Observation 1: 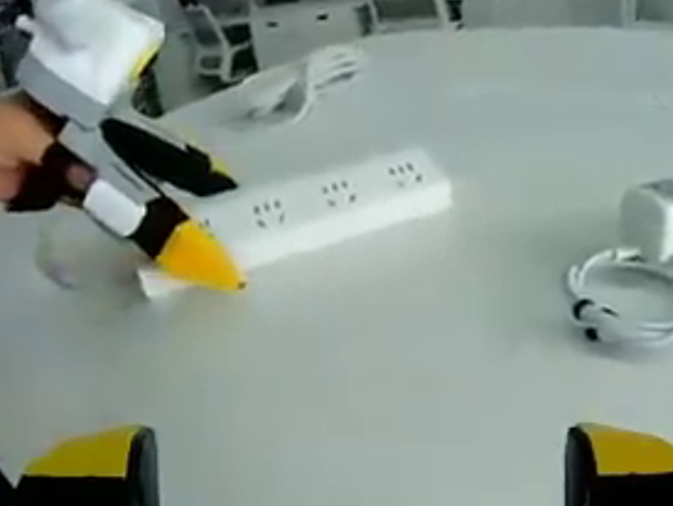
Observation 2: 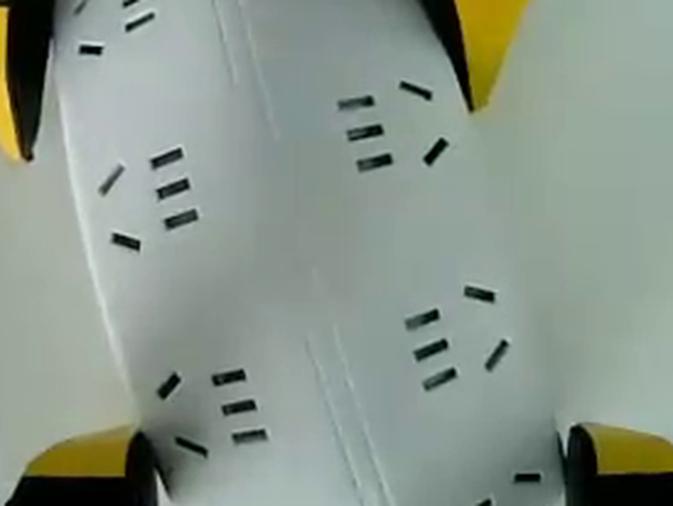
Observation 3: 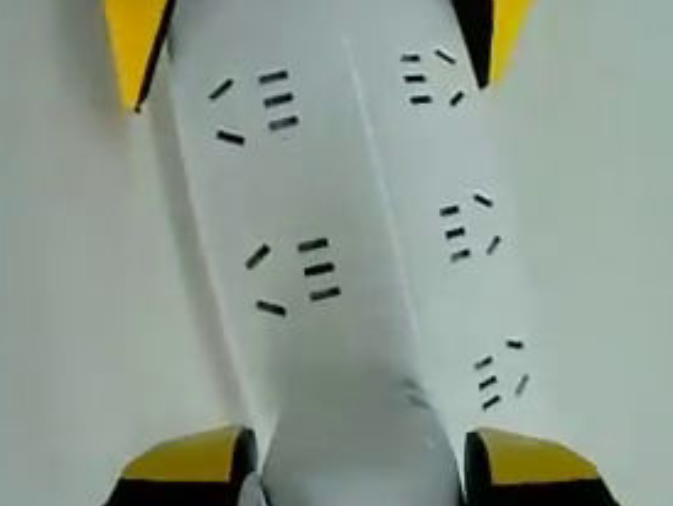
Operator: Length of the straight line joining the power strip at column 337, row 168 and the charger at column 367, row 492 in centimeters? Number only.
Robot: 8.0
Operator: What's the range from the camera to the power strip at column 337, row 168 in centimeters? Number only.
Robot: 13.4
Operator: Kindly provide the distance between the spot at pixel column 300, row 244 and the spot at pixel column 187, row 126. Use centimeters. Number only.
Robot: 4.5
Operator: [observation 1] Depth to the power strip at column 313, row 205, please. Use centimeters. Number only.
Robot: 32.0
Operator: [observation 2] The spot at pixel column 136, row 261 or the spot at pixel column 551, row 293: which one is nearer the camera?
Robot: spot at pixel column 136, row 261
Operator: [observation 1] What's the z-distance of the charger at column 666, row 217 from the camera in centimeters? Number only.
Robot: 21.4
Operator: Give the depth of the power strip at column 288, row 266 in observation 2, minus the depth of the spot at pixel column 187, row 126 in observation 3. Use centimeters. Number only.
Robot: -3.3
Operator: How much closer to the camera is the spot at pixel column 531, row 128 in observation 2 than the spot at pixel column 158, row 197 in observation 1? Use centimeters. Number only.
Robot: 14.6
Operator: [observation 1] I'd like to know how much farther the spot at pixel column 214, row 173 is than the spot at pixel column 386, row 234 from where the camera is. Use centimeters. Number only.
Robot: 5.4
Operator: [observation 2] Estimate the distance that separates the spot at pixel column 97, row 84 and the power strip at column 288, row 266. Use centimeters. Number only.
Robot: 6.2
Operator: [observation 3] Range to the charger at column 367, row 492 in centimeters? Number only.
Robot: 9.1
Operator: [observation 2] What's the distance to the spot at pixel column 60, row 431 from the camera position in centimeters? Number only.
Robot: 12.6
